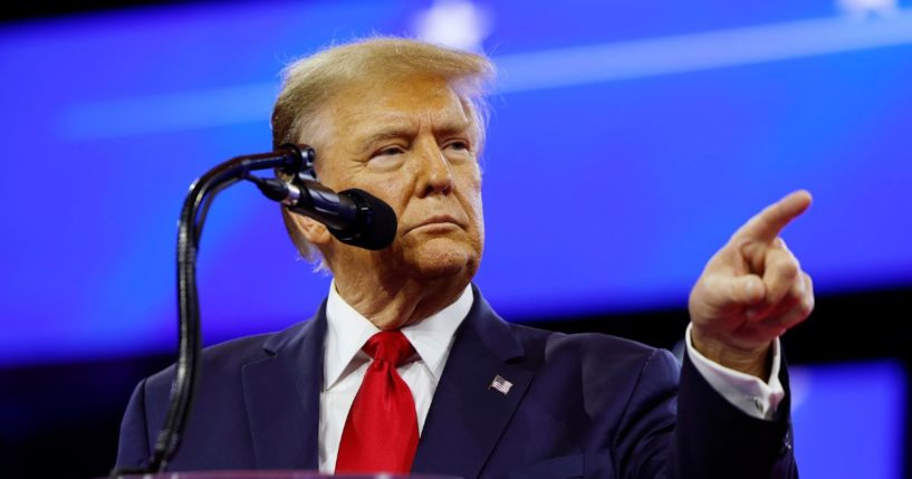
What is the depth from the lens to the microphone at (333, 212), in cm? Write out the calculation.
Edge pixels: (251, 176), (390, 245)
Actual span parallel to the image plane ≈ 13.9 cm
Apparent span = √((390 − 251)² + (245 − 176)²) = 155 px
Focal length ≈ 4810 px
Distance = focal length × actual span ÷ apparent span = 4810 × 13.9 ÷ 155 = 431.3 cm
